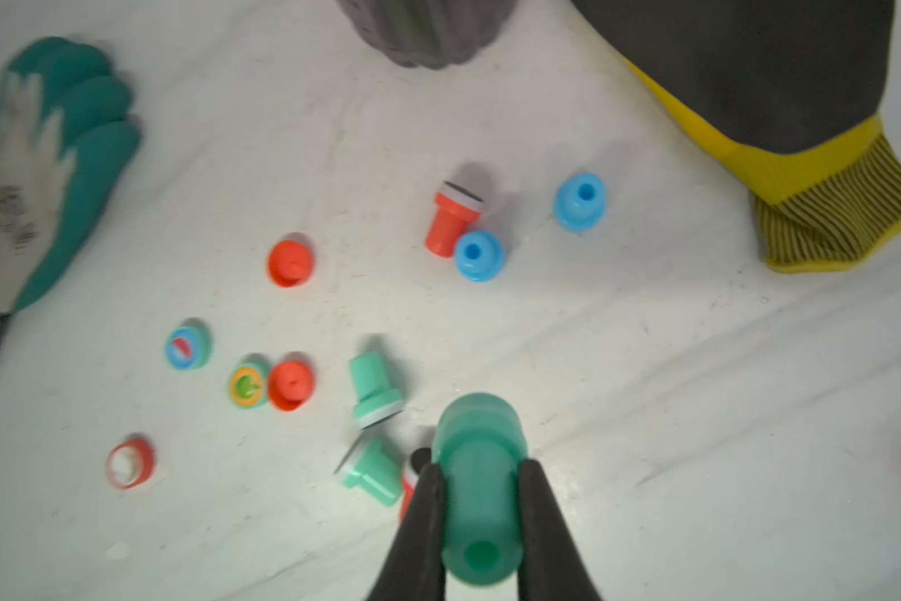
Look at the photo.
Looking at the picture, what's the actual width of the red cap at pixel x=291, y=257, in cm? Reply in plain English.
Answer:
The true width of the red cap at pixel x=291, y=257 is 3 centimetres.
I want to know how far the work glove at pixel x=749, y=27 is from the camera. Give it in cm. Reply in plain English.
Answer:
The work glove at pixel x=749, y=27 appears at a camera distance of 18 centimetres.
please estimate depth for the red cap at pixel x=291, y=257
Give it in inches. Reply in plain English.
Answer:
Looking through the camera, the red cap at pixel x=291, y=257 is about 9 inches away.
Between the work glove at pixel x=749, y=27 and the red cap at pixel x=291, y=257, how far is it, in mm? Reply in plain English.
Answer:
From the red cap at pixel x=291, y=257 to the work glove at pixel x=749, y=27 it is 271 millimetres.
